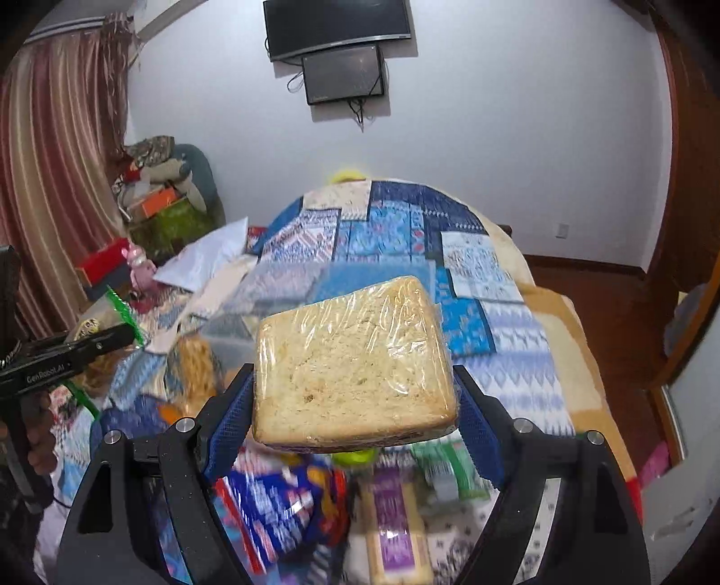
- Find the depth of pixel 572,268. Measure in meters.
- The depth is 1.388 meters.
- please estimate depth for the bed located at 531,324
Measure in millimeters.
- Its depth is about 319 millimeters.
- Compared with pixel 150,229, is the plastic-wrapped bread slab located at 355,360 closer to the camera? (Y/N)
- Y.
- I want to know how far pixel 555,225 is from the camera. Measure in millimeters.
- It's about 1282 millimeters away.
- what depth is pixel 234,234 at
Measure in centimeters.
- That's 100.5 centimeters.
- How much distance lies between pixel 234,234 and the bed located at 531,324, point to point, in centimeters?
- Roughly 102.5 centimeters in a straight line.
